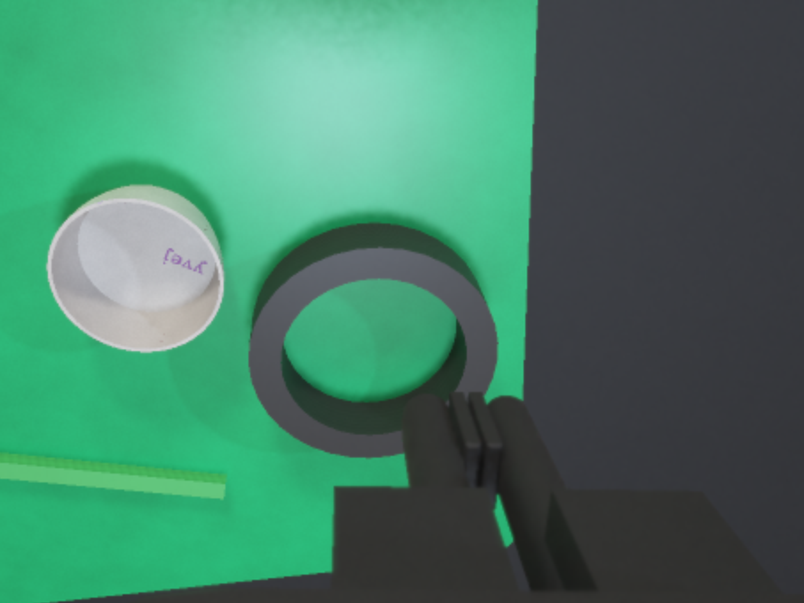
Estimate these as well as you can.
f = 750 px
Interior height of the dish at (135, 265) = 2.3 centimeters
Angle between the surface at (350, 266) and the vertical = 90°
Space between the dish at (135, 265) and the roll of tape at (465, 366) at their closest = 1.6 centimeters
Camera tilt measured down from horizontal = 60°
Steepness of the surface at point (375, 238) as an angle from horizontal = 90°
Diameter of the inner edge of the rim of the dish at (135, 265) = 6.1 centimeters
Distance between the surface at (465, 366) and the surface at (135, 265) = 14.0 centimeters
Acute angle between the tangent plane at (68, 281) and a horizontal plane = 82°
